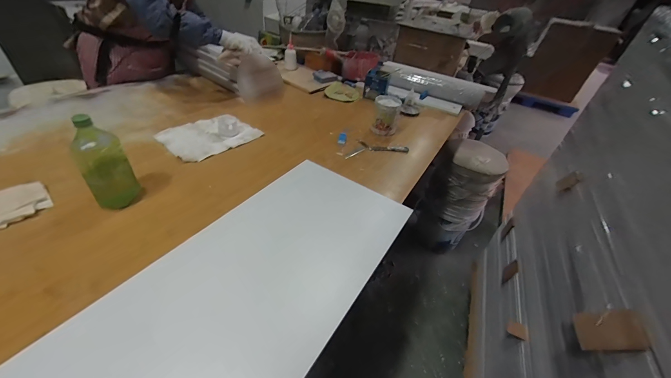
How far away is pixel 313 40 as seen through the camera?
5.004ft

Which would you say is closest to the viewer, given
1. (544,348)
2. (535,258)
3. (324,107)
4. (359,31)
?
(544,348)

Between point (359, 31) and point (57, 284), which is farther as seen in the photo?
point (359, 31)

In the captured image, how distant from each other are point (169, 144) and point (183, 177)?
0.548ft

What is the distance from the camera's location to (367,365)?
1148 mm

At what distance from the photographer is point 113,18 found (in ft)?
3.26

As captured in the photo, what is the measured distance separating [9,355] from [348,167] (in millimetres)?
782

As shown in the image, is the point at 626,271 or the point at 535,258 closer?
the point at 626,271

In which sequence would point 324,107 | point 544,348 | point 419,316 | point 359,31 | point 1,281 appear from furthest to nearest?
point 359,31 > point 419,316 > point 324,107 > point 544,348 > point 1,281

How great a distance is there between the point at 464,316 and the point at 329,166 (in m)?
1.02

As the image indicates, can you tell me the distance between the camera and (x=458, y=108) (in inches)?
51.86

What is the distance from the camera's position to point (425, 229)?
1715mm

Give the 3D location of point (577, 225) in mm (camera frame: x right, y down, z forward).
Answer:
(687, 104, 801)

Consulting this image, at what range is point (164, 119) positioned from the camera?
972 mm

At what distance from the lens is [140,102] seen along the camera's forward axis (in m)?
1.02

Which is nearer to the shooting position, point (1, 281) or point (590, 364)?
point (1, 281)

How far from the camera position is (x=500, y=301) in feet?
3.31

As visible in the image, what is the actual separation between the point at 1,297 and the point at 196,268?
0.981ft

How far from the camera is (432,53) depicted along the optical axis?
4.706 ft

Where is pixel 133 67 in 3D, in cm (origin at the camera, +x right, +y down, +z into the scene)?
(-79.7, -47.9, 111.2)

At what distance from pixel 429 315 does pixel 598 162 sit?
0.91 m

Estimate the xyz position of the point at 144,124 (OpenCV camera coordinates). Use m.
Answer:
(-0.632, -0.212, 0.935)

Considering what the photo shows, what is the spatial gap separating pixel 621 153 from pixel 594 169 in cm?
17.4
